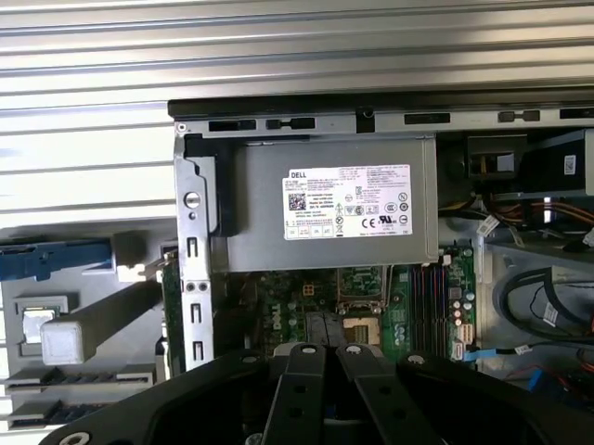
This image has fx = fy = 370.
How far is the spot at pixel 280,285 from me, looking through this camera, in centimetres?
About 36.7 centimetres.
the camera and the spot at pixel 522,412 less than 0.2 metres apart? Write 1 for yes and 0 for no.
1
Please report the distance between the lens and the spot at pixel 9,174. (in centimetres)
Somewhere near 37.2 centimetres.
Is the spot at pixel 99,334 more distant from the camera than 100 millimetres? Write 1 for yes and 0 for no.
1
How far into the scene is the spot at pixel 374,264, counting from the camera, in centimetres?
The spot at pixel 374,264 sits about 22.4 centimetres away.
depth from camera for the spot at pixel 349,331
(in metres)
I'd estimate 0.371 metres.
